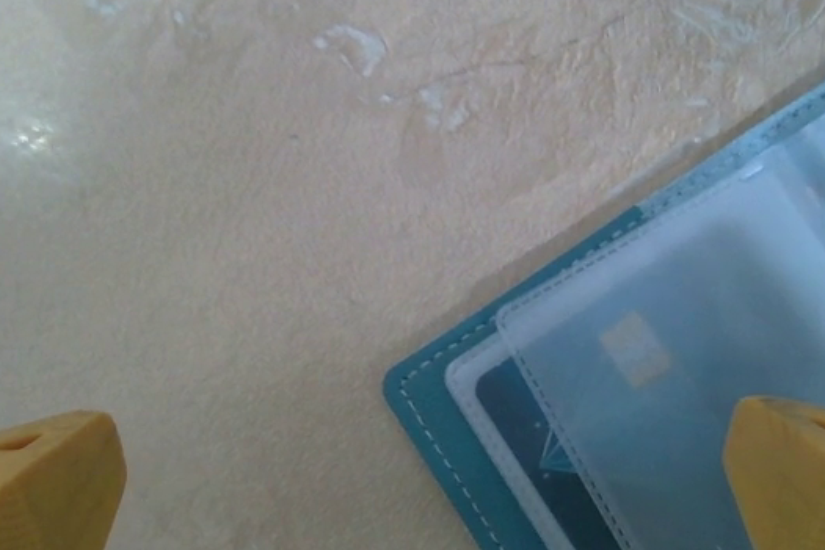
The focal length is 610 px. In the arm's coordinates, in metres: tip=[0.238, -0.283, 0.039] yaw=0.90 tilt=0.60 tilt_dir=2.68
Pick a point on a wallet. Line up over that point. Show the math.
Wallet: at (566, 414)
Spot straight below the gripper: (432, 406)
Error right in the image ≈ 0.024 m
Error up in the image ≈ 0.000 m
Image right, in the arm's axes = (cos(yaw), sin(yaw)) = (cos(0.90), sin(0.90)) = (0.622, 0.783)
Image up, in the arm's axes = (-sin(yaw), cos(yaw)) = (-0.783, 0.622)
Move = error right · image right + error up · image up = 0.024 · (0.622, 0.783) + 0.000 · (-0.783, 0.622) = (0.015, 0.019) m
Goal = tip + move = (0.238, -0.283) + (0.015, 0.019) = (0.253, -0.264) m
Distance to move = √(0.015² + 0.019²) = 0.024 m
Already lined up (within 0.02 m)? 0.024 ≥ 0.02, so no
